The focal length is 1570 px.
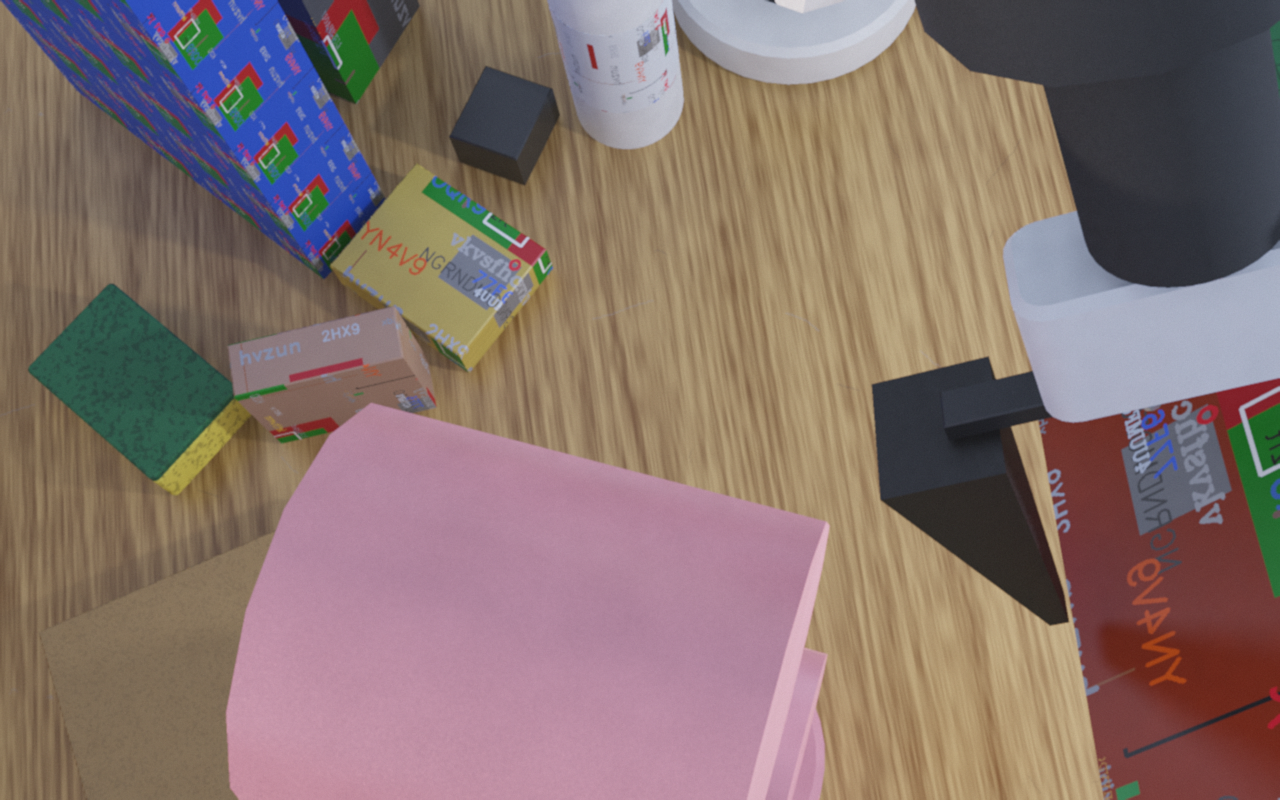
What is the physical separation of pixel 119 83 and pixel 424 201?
16.2 centimetres

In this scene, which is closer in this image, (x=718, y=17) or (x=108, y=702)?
(x=108, y=702)

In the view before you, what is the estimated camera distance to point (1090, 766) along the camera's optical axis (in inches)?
28.89

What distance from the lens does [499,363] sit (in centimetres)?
82.6

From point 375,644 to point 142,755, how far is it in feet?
1.649

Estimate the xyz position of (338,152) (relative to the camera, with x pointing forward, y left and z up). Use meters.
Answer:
(0.785, 0.151, 0.124)

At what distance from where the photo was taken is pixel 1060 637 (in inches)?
29.69

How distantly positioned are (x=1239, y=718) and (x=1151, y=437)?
0.102 m

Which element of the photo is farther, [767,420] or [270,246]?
[270,246]

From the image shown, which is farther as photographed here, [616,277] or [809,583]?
[616,277]

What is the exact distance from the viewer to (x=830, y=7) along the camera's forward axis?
838 mm

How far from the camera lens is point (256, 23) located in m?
0.670

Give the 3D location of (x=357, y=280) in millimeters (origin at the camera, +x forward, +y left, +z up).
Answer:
(821, 148, 63)

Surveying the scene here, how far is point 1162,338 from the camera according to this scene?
1.164 feet

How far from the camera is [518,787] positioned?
292 millimetres

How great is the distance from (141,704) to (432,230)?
279 mm

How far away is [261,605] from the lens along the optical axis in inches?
11.80

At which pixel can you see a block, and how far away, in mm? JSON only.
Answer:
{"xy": [505, 125], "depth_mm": 837}
